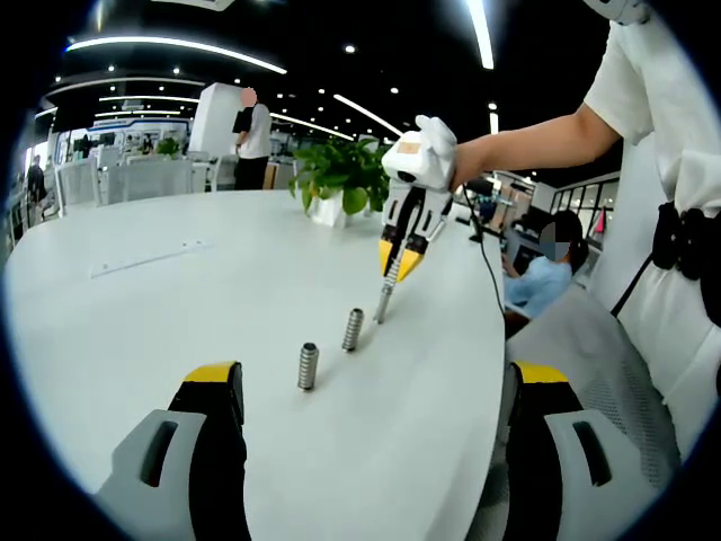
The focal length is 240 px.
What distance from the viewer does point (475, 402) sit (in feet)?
0.738

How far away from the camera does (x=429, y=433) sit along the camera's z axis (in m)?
0.182

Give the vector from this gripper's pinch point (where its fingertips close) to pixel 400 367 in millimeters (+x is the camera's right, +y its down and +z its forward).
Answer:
(34, 66, 148)

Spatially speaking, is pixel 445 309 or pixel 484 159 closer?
pixel 484 159

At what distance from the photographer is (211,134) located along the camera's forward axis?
156.83 inches

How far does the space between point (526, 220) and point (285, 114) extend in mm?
6307

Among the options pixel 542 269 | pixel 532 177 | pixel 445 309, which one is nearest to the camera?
pixel 445 309

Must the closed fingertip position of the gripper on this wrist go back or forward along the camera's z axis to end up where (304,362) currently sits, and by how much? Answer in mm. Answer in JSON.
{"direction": "forward", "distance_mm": 71}

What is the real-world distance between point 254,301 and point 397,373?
0.711 ft

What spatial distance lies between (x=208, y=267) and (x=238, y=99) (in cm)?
620.0

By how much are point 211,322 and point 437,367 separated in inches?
11.48

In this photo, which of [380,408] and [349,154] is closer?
[380,408]

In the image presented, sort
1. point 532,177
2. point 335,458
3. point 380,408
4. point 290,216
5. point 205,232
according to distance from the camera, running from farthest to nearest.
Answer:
point 532,177 → point 290,216 → point 205,232 → point 380,408 → point 335,458

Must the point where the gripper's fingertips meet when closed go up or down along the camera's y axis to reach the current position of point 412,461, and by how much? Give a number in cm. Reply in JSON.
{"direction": "down", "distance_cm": 11.3}

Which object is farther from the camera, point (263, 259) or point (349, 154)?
point (349, 154)

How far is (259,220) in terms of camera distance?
2.149 ft

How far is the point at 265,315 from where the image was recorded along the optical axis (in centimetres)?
29.1

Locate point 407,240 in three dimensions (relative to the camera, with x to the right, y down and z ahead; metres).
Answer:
(0.050, -0.030, 0.310)

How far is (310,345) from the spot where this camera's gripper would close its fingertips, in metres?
0.091

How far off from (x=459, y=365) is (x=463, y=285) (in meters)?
0.308

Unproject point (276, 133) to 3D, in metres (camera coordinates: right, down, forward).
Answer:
(-2.449, -3.425, 5.277)

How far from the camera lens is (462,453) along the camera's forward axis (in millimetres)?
159

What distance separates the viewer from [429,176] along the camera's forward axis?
0.238 meters

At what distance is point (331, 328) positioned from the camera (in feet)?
0.998

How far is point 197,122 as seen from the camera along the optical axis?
3.810m

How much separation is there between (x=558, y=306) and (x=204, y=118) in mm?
6330

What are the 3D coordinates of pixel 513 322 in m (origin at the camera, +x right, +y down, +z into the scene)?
(0.658, 0.273, 0.925)
